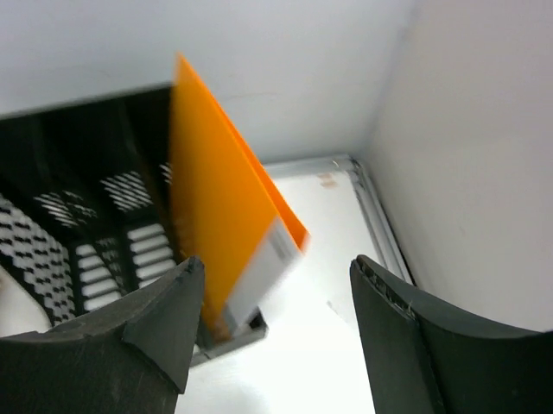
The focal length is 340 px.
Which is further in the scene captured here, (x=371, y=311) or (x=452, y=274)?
(x=452, y=274)

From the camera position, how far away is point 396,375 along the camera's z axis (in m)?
0.092

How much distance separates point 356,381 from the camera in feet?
1.622

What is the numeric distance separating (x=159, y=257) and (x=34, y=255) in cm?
17.7

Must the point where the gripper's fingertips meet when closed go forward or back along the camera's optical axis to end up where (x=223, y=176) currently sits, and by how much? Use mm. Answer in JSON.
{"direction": "forward", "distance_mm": 165}

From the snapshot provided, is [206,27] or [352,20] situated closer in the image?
[206,27]

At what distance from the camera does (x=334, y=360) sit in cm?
50.6

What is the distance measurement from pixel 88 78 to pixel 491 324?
0.526m

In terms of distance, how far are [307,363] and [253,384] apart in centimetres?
8.3

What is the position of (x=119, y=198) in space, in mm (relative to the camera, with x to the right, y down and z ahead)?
(-236, -15, 495)

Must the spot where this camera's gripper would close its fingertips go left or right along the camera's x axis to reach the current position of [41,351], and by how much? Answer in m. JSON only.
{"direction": "left", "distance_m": 0.032}

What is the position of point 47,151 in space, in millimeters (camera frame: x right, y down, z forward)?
(-258, -64, 371)

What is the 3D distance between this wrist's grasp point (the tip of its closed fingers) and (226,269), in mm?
237

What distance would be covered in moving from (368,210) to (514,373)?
613mm

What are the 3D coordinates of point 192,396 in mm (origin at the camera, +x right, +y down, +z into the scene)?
(-123, 260, 467)

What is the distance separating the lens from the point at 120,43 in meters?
0.423

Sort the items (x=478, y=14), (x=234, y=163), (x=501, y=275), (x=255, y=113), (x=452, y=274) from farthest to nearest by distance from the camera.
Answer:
1. (x=255, y=113)
2. (x=452, y=274)
3. (x=501, y=275)
4. (x=478, y=14)
5. (x=234, y=163)

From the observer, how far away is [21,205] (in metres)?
0.407

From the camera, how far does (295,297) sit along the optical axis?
548mm

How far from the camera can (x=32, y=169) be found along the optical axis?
387 mm

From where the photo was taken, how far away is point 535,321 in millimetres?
386

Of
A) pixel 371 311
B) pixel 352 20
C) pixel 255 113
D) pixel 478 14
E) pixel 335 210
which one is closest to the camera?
pixel 371 311

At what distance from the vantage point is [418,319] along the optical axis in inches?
3.10

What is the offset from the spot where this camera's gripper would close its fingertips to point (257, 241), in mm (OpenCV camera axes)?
(-17, 4, 141)

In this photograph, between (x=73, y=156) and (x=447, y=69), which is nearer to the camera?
(x=73, y=156)

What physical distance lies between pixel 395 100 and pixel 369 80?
5.6cm

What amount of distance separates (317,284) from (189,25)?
1.380 feet
